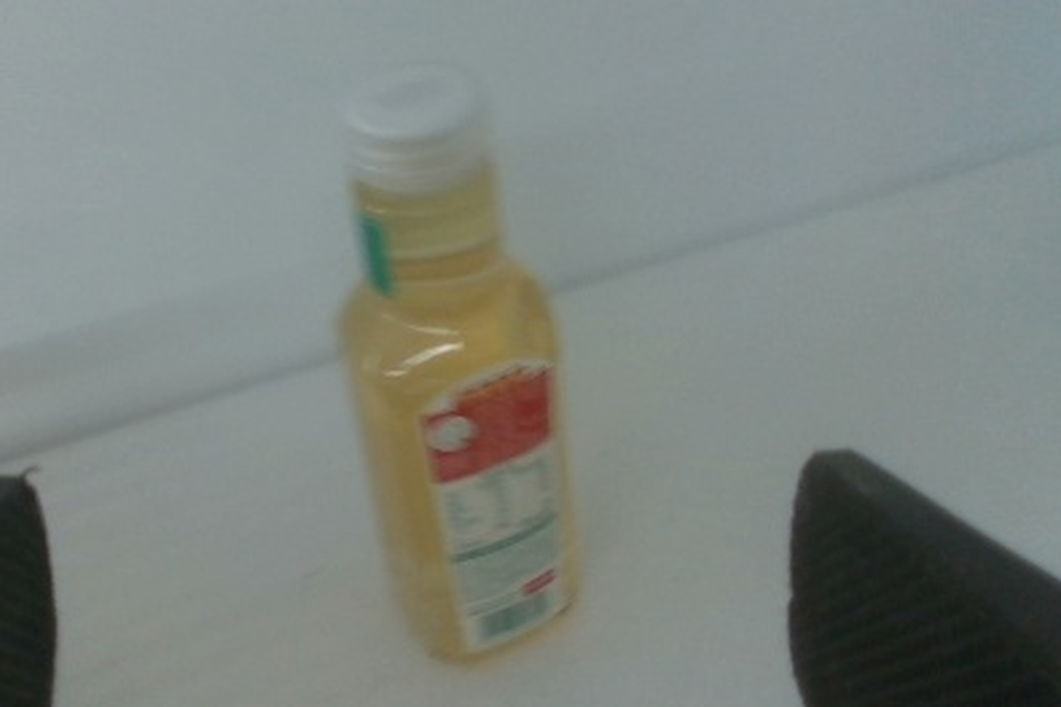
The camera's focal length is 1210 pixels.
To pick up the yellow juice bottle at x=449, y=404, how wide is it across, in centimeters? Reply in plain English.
In reality, the yellow juice bottle at x=449, y=404 is 6.1 centimeters wide.
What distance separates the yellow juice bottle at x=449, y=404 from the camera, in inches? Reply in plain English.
The range from the camera to the yellow juice bottle at x=449, y=404 is 13.2 inches.
